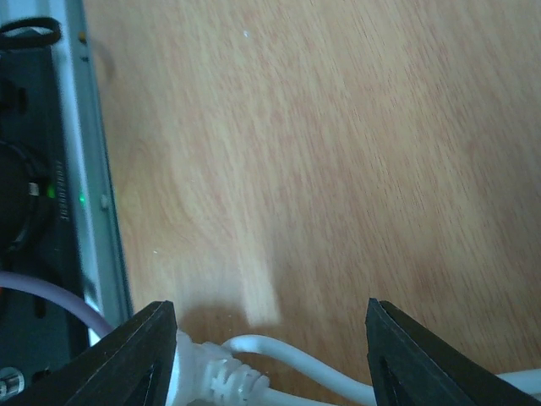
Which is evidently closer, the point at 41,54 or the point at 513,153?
the point at 513,153

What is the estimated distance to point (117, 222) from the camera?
18.0 cm

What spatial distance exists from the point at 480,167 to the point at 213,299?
0.131m

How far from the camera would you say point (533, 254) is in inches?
5.14

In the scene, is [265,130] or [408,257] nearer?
[408,257]

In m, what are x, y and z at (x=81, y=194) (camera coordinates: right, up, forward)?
(-0.100, 0.003, 0.178)

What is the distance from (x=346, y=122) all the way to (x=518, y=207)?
7.9cm

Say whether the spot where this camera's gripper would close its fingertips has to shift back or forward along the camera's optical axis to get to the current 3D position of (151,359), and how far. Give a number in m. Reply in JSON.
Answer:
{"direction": "back", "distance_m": 0.018}

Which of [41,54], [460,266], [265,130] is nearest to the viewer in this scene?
[460,266]

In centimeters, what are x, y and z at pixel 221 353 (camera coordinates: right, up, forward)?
(-1.8, -6.1, 13.3)

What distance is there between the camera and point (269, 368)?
146 mm

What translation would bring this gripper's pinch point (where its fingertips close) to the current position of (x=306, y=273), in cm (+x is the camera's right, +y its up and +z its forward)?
(1.7, 0.1, 5.3)

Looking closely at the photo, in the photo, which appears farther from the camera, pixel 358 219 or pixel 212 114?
pixel 212 114

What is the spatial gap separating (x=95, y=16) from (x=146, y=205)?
0.122 metres

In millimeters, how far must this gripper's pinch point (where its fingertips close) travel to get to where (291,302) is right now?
55

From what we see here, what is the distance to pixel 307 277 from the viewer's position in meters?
0.149

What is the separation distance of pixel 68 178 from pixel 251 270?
0.370ft

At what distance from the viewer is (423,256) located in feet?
0.457

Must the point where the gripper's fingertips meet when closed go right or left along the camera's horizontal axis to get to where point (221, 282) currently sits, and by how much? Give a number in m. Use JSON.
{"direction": "left", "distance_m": 0.022}

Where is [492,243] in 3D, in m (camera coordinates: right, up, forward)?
(0.092, -0.017, 0.134)

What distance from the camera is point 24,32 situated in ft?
0.610

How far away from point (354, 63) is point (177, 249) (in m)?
0.124

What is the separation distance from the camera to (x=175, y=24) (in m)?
0.184

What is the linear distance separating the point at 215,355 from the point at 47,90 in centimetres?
16.6

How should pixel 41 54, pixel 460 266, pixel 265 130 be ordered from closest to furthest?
pixel 460 266
pixel 265 130
pixel 41 54

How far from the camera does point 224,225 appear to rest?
0.160m

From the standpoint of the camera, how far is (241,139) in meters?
0.165
